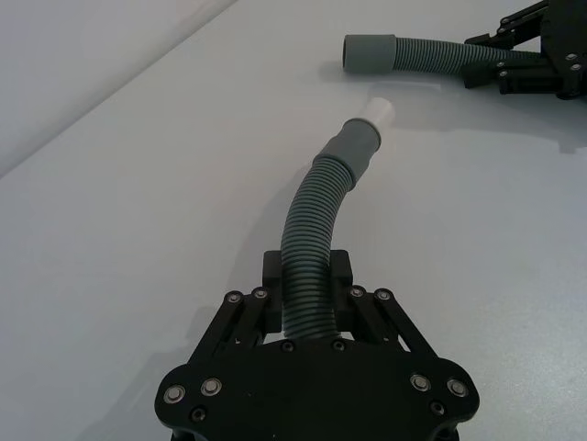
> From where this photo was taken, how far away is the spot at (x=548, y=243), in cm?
21.9 centimeters
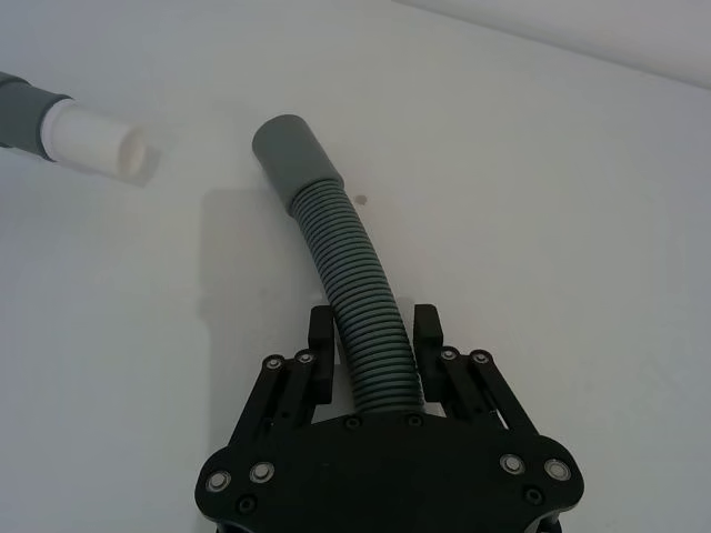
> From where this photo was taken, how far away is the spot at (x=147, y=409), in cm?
14.8 centimeters
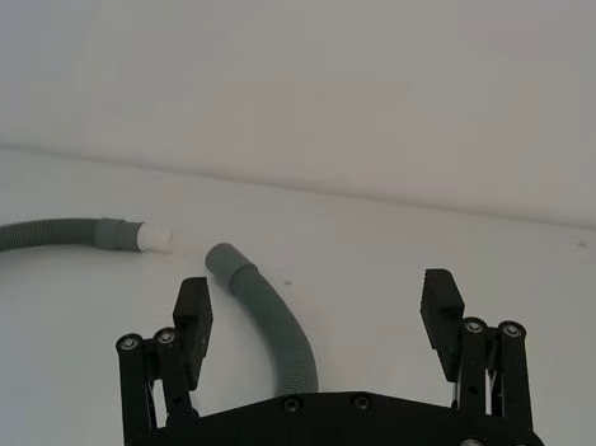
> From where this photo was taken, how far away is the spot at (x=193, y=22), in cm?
45.0 centimeters
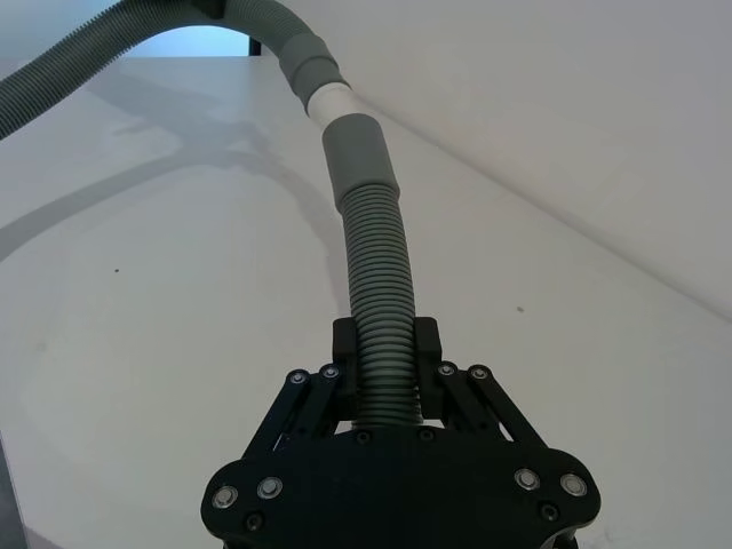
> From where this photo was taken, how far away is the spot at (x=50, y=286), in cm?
29.8 centimeters
